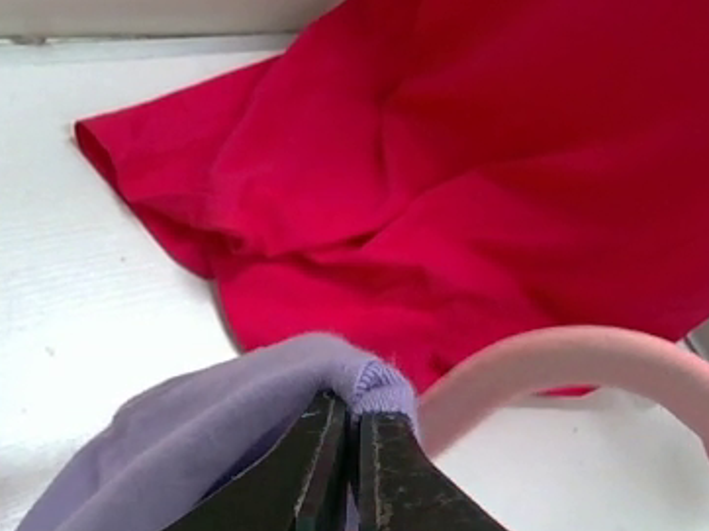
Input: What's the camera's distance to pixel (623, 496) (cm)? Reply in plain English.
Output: In this image, the depth of pixel (623, 496) is roughly 54.8 centimeters.
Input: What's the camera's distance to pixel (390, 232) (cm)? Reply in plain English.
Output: In this image, the depth of pixel (390, 232) is roughly 54.8 centimeters.
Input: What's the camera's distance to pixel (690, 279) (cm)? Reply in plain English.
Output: In this image, the depth of pixel (690, 279) is roughly 51.0 centimeters.
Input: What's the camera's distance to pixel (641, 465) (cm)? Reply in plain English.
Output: In this image, the depth of pixel (641, 465) is roughly 57.3 centimeters.
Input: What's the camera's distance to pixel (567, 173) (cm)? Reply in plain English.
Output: In this image, the depth of pixel (567, 173) is roughly 57.4 centimeters.
